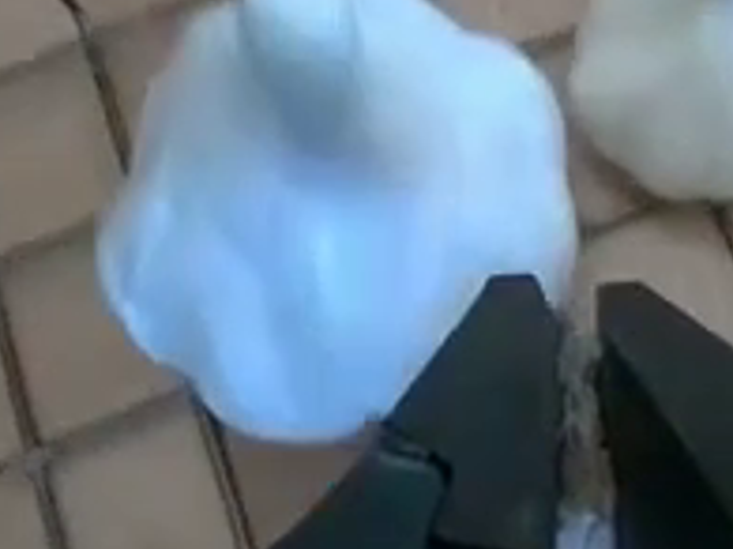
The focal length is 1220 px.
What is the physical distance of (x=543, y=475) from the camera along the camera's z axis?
71mm

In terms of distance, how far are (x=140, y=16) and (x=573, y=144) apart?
0.072 metres

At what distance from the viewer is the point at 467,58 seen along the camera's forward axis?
0.477 ft

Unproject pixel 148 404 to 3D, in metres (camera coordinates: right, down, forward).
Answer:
(-0.031, 0.018, 0.180)

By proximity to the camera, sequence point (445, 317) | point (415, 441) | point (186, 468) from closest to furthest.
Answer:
point (415, 441), point (445, 317), point (186, 468)

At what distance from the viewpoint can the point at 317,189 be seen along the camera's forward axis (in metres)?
0.141

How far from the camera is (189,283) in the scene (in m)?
0.150

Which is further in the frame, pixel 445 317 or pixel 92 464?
pixel 92 464

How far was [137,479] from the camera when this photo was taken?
0.178 metres

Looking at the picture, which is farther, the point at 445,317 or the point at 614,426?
the point at 445,317

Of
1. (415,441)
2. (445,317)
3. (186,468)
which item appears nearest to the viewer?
(415,441)

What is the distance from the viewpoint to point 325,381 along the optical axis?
0.490ft

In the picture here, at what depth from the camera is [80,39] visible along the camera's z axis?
19.5 centimetres

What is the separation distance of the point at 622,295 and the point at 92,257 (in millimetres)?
108

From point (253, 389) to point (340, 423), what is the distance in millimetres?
11

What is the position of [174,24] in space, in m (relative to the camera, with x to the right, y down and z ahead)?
(-0.030, -0.040, 0.192)

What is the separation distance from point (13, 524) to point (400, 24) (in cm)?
9.3

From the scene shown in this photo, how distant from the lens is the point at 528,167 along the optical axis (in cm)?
14.7

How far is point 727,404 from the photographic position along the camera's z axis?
0.256ft

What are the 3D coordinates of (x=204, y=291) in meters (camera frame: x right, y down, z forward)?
(-0.019, 0.002, 0.149)

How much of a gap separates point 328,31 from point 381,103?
0.039 feet
